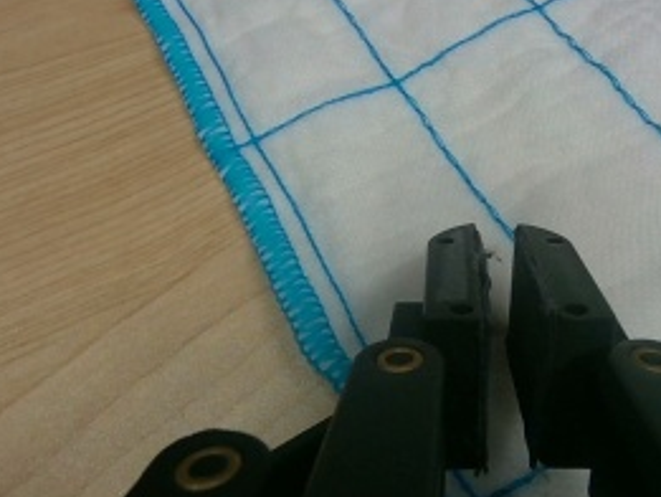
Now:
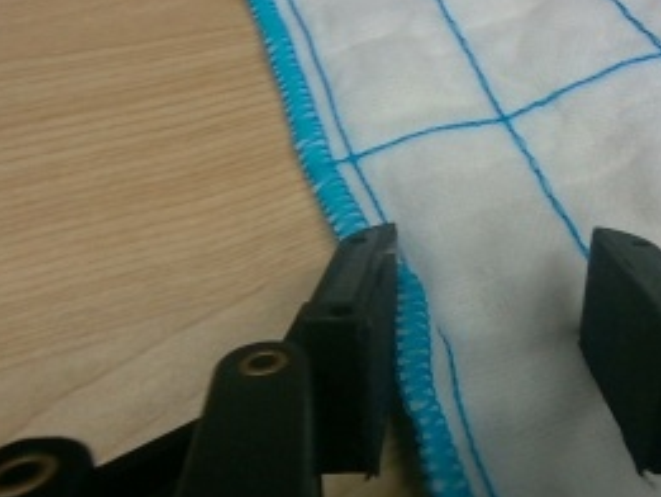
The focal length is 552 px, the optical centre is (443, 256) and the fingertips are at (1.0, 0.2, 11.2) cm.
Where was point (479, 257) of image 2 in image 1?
[377, 216]
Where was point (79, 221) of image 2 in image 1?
[1, 241]
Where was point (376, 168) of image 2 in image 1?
[276, 147]
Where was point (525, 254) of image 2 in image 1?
[420, 207]
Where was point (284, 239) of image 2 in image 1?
[205, 225]
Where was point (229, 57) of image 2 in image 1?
[126, 65]
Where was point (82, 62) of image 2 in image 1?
out of view
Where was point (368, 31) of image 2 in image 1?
[257, 18]
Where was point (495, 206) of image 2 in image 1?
[391, 167]
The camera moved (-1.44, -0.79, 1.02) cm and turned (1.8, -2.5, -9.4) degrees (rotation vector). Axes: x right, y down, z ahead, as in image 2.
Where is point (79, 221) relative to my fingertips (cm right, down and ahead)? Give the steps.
Match in image 1: (1, 241)
Lens distortion: small
Without the rotation = (1, 241) rotated by (-1.8, 2.5, 9.4) degrees = (47, 191)
Shift in x = 47 - 79 = -32 px
Pixels from centre = 47 - 443 = -396 px
Depth = (focal length · move right - pixels from centre · move ahead) / shift = (552 · (-1.44) - (-396) · 1.02) / (-32) = (-794.88 - (-403.92)) / (-32) = -390.96 / (-32) = 12.2 cm
Right of the camera = (x - centre x) · depth / focal length = (79 - 443) · 12.2 / 552 = -8.0 cm
Down from the camera = (y - centre y) · depth / focal length = (221 - 256) · 12.2 / 552 = -0.8 cm
From the fingertips = (right, down, depth) - fingertips = (-8.0, -0.8, 12.2) - (1.0, 0.2, 11.2) = (-9.0, -1.0, 1.0) cm
Between the fingers? no
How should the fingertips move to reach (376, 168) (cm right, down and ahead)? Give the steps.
Match in image 1: (276, 147)
Lens distortion: small
Without the rotation = (276, 147) rotated by (-1.8, 2.5, 9.4) degrees = (321, 143)
Shift in x = 321 - 376 = -55 px
Pixels from centre = 321 - 443 = -122 px
Depth = (focal length · move right - pixels from centre · move ahead) / shift = (552 · (-1.44) - (-122) · 1.02) / (-55) = (-794.88 - (-124.44)) / (-55) = -670.44 / (-55) = 12.2 cm
Right of the camera = (x - centre x) · depth / focal length = (376 - 443) · 12.2 / 552 = -1.5 cm
Down from the camera = (y - centre y) · depth / focal length = (168 - 256) · 12.2 / 552 = -1.9 cm
From the fingertips = (right, down, depth) - fingertips = (-1.5, -1.9, 12.2) - (1.0, 0.2, 11.2) = (-2.5, -2.1, 1.0) cm
Between the fingers? no
